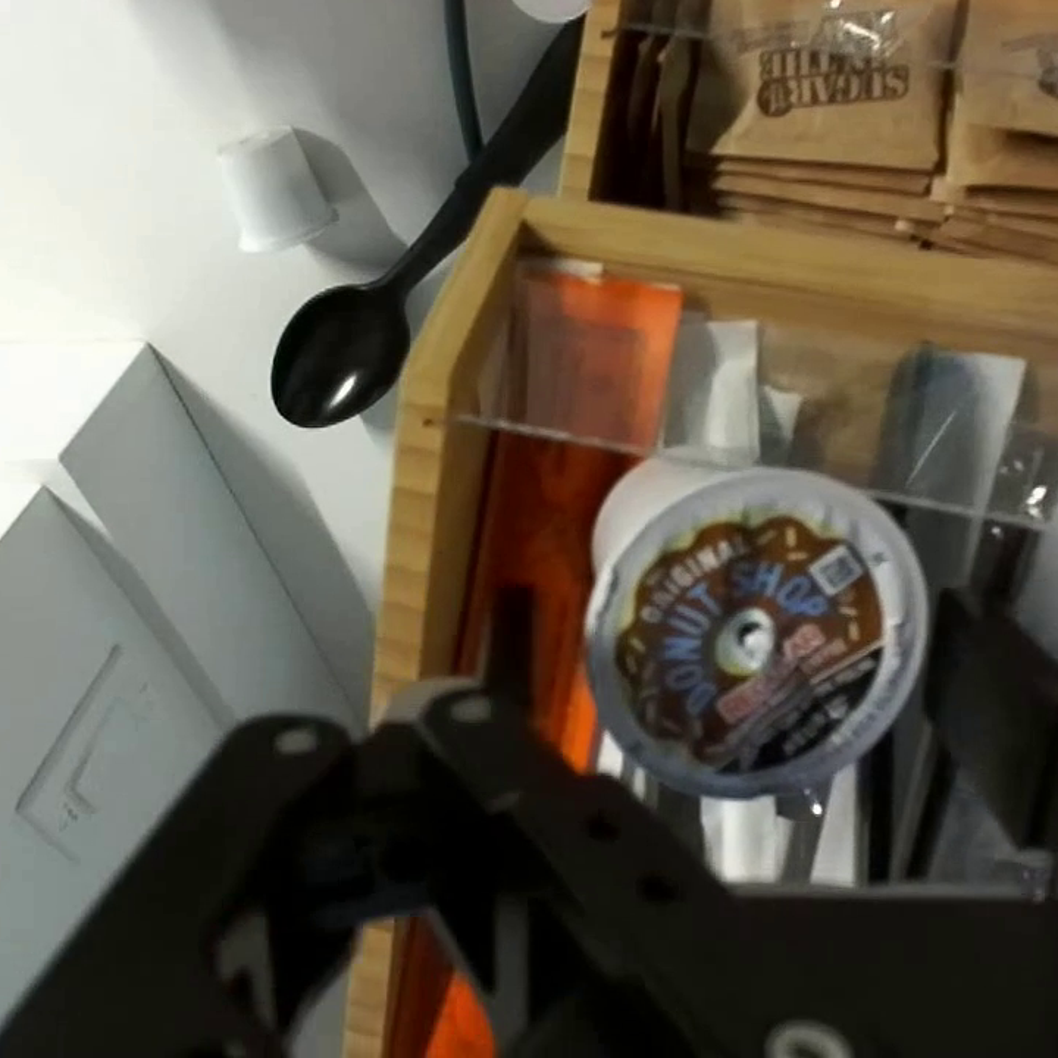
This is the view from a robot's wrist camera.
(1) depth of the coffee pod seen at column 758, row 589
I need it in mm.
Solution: approximately 153 mm
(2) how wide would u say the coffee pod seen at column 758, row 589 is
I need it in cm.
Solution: approximately 4.8 cm
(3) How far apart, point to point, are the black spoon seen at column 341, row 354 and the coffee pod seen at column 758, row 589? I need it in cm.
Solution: approximately 45.1 cm
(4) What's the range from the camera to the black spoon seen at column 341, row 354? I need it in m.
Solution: approximately 0.571 m
